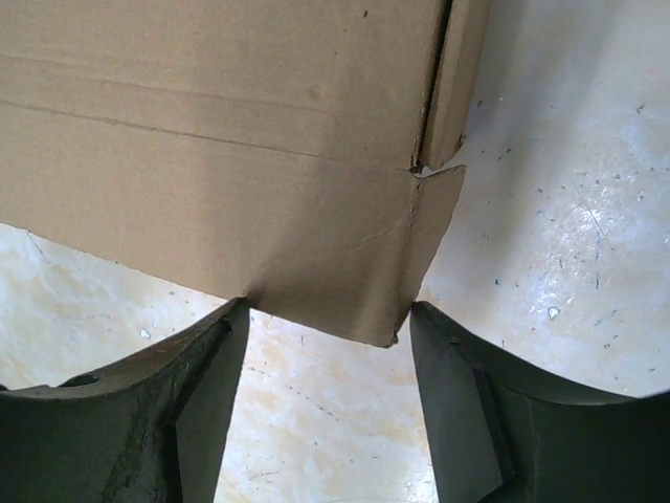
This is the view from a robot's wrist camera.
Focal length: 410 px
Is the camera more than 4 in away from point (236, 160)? Yes
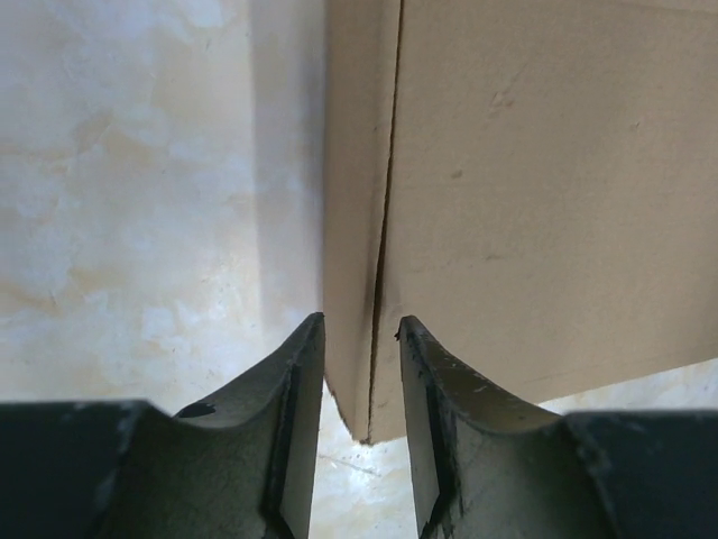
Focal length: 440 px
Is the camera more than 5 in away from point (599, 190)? Yes
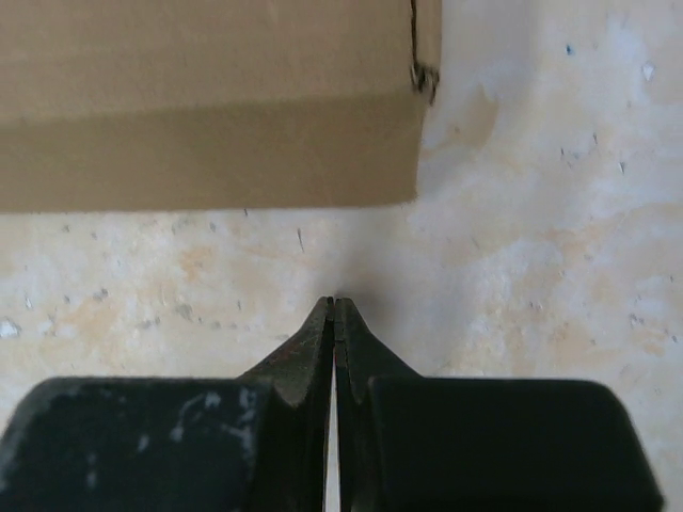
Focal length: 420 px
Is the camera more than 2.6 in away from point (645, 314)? Yes
